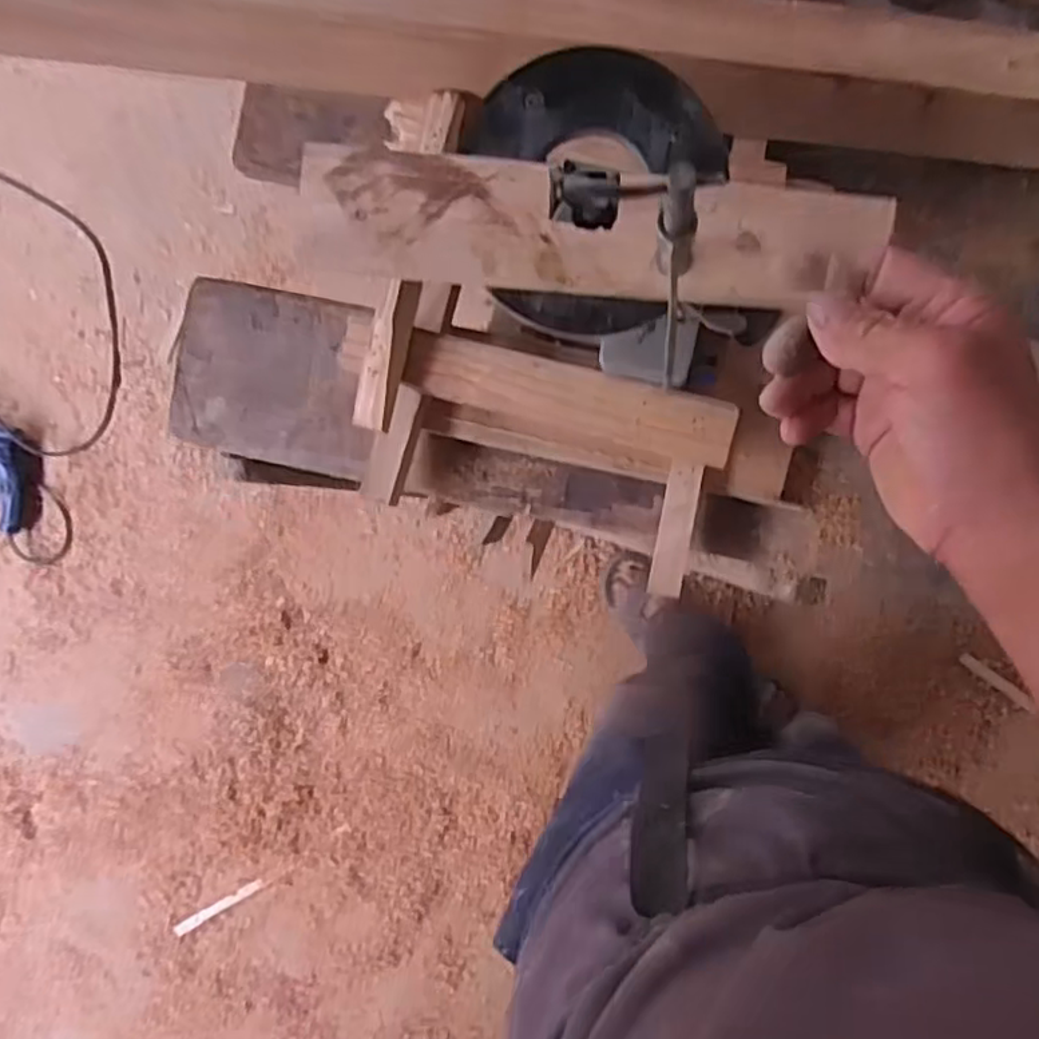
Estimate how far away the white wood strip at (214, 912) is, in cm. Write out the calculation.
Opposite edges: (174, 934), (264, 880)
True size ≈ 18.1 cm
Apparent size = √((264 - 174)² + (934 - 880)²) = 105 px
Focal length ≈ 780 px
Distance = focal length × true size / apparent size = 780 × 18.1 / 105 = 134.5 cm
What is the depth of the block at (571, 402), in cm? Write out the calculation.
Opposite edges: (406, 364), (730, 446)
True size ≈ 24.7 cm
Apparent size = √((730 - 406)² + (446 - 364)²) = 334 px
Distance = focal length × true size / apparent size = 780 × 24.7 / 334 = 57.7 cm
